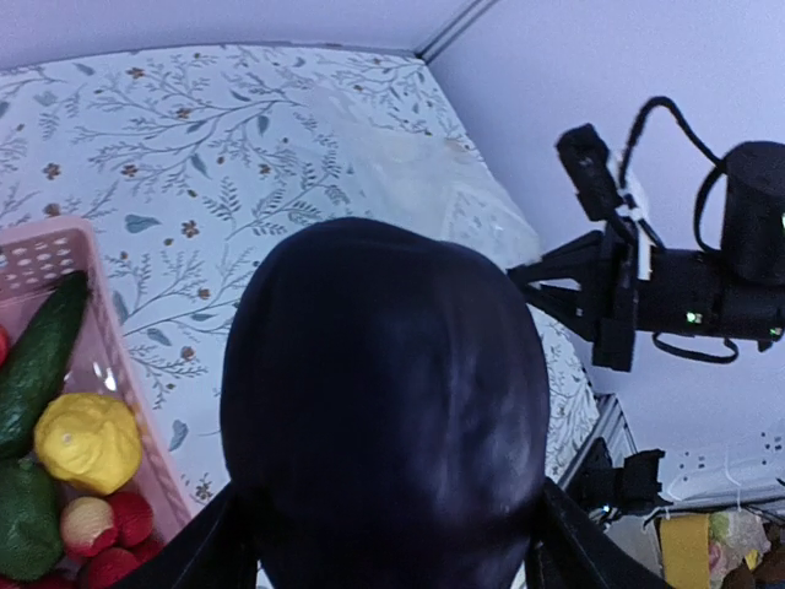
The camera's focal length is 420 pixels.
In image terms, the vertical direction the pink basket at [44, 250] must move to reach the green cucumber at [33, 371] is down.
Direction to move the gripper sideways, away from the green cucumber at [33, 371]: right.
To avoid the pink basket at [44, 250], the gripper should sidestep right.
